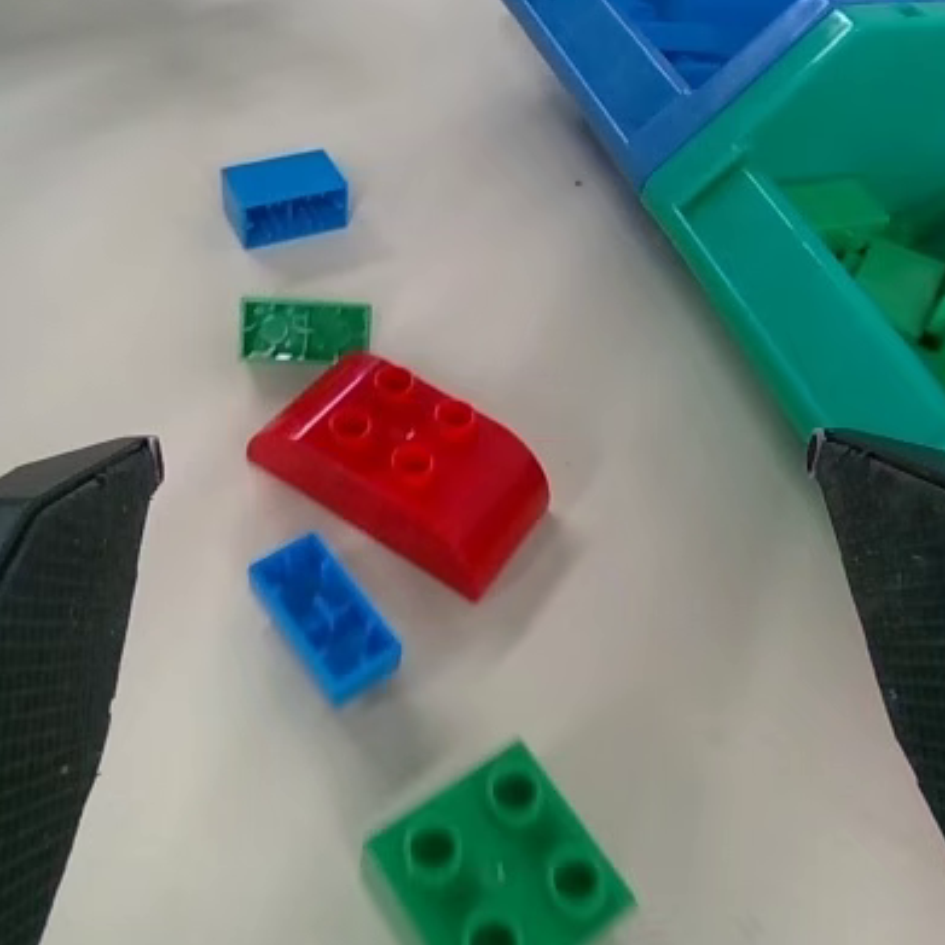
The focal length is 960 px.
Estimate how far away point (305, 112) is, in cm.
32.0
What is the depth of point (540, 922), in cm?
14.0
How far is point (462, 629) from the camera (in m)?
0.19
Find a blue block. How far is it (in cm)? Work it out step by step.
Position in the image: (327, 619)
Opposite edges: (279, 549), (373, 684)
Size in the image = √((373 - 279)² + (684 - 549)²) = 165 px
Actual size ≈ 3.2 cm
Distance from the camera = focal length · actual size / size in the image = 960 · 3.2 / 165 = 18.6 cm
